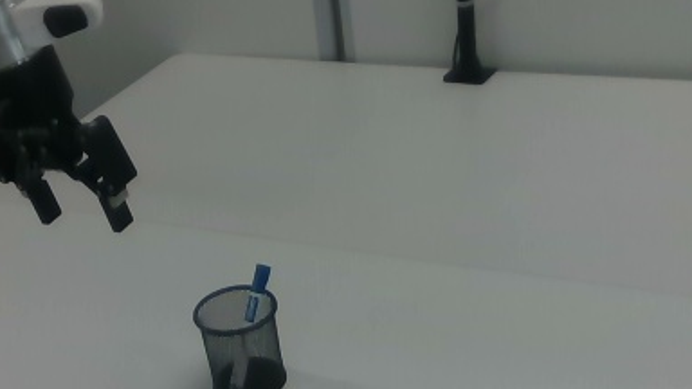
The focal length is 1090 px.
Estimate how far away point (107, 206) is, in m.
0.935
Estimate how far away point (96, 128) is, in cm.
89.1
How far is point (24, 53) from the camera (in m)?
0.856
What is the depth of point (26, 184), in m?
0.976
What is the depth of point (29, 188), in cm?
98.7
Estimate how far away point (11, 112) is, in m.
0.881
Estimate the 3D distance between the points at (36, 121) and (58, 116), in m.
0.019
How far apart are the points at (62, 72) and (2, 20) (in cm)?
7.5
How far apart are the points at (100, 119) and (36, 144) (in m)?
0.071
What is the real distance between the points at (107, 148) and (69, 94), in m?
0.057
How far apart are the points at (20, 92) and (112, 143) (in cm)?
8.2
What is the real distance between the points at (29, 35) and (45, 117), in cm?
7.0
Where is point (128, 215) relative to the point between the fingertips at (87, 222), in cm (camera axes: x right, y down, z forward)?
4.4, -0.4, -3.7
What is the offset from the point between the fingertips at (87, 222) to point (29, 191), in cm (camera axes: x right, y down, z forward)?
-5.2, -2.8, 0.1
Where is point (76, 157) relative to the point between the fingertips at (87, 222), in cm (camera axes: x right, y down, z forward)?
0.2, -5.1, -5.7
